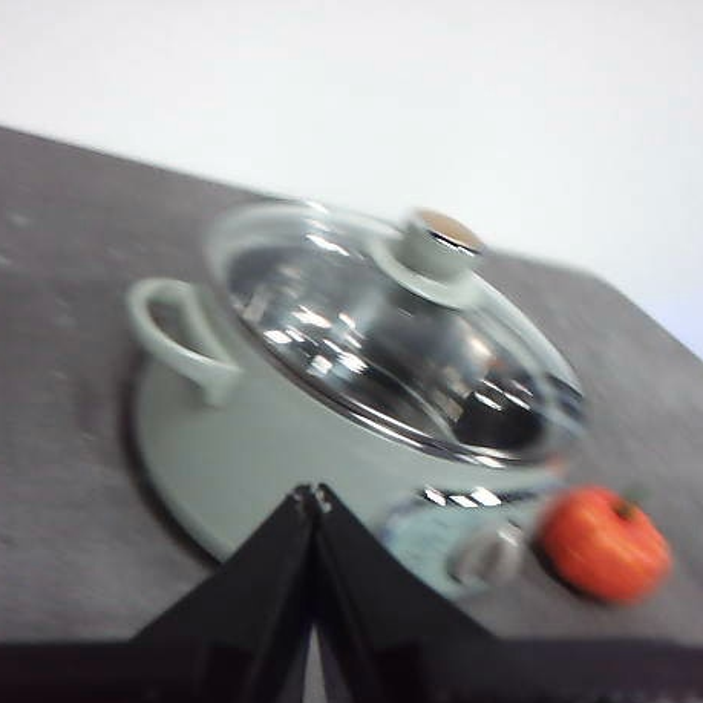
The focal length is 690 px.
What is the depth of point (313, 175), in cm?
91.2
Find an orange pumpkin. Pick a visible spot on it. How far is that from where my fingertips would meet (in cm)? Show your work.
Where the fingertips would meet: pixel (310, 507), depth: about 13.3 cm
Orange pumpkin: pixel (601, 542), depth: about 46.5 cm
Ahead = object depth - fingertip depth = 46.5 - 13.3 = 33.2 cm
Right of the fingertips: about 19.3 cm
Down from the fingertips: about 9.1 cm
Total distance = sqrt(ahead^2 + right^2 + down^2) = sqrt(33.2^2 + 19.3^2 + 9.1^2) = 39.5 cm
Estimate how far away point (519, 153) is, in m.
1.00
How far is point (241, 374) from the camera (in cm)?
31.5
